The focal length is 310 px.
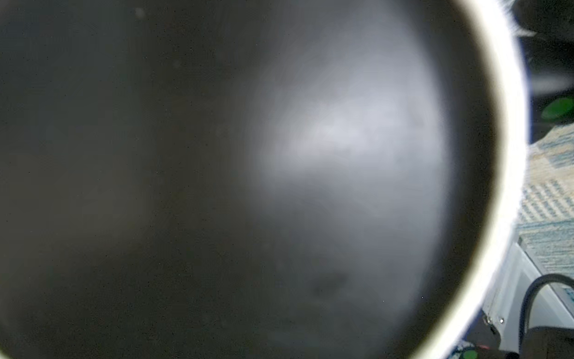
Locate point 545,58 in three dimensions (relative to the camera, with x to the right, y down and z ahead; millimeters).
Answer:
(148, -68, 219)

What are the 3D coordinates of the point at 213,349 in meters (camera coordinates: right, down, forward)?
(-0.014, 0.029, 0.057)

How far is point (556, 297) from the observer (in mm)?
658

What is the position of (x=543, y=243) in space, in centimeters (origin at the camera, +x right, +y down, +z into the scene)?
(42.9, 10.0, 66.4)

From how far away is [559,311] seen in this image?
647 millimetres

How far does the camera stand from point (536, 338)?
395mm

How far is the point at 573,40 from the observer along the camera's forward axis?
8.53 inches

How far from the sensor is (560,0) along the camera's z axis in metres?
0.20

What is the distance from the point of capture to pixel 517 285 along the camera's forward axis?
605 millimetres

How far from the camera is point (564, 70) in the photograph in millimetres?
220

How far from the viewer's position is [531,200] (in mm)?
635

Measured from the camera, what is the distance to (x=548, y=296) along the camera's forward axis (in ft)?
2.12
